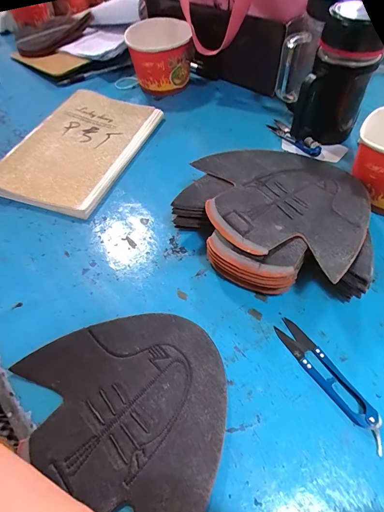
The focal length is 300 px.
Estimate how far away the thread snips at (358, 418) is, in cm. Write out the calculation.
Edges: (274, 327), (382, 452)
Real span ≈ 14.3 cm
Span in the image = sqrt((382 - 274)^2 + (452 - 327)^2) = 165 px
Distance from the camera = focal length * real span / span in the image = 300 * 14.3 / 165 = 26.0 cm
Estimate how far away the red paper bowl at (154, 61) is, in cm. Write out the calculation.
Edges: (158, 17), (158, 94)
Real span ≈ 13.4 cm
Span in the image = 94 - 17 = 77 px
Distance from the camera = focal length * real span / span in the image = 300 * 13.4 / 77 = 52.2 cm
